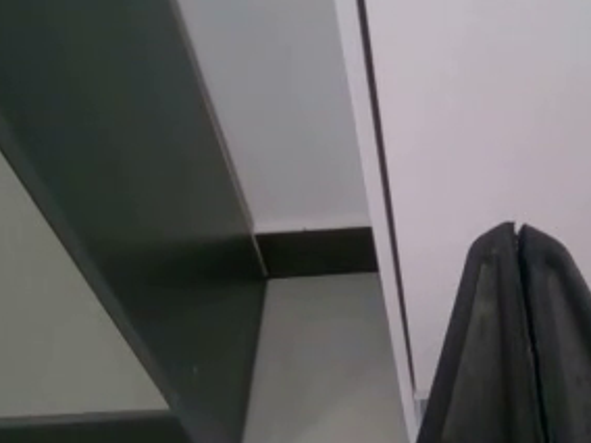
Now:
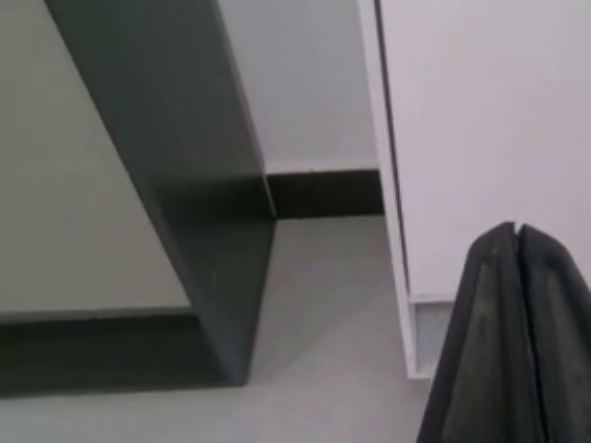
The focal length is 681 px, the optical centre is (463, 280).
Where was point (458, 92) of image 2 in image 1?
[475, 192]
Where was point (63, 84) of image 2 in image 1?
[4, 193]
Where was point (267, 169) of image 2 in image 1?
[256, 228]
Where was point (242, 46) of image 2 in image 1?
[225, 102]
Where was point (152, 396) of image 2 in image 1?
out of view
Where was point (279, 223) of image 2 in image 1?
[271, 283]
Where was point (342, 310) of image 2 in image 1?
[340, 386]
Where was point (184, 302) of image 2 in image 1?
[162, 404]
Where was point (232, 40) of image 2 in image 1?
[213, 96]
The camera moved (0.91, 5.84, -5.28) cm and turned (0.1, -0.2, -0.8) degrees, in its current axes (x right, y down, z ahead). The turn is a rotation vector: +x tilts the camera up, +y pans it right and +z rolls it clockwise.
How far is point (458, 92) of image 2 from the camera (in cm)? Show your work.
Same point in image 1: (475, 192)
Lens distortion: small
Corrected for the turn = (475, 192) rotated by (-0.1, 0.2, 0.8) degrees = (479, 193)
Shift in y = 193 - 92 = 101 px
Pixels from centre = 193 - 280 = -87 px
Depth = (focal length * move down - pixels from centre * move ahead) / shift = (681 * 5.84 - (-87) * (-5.28)) / 101 = (3977.04 - 459.36) / 101 = 3517.68 / 101 = 34.8 cm
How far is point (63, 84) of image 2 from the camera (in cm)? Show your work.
Same point in image 1: (4, 193)
Lens distortion: too large to triangulate
Depth by eye ~ 32.9 cm
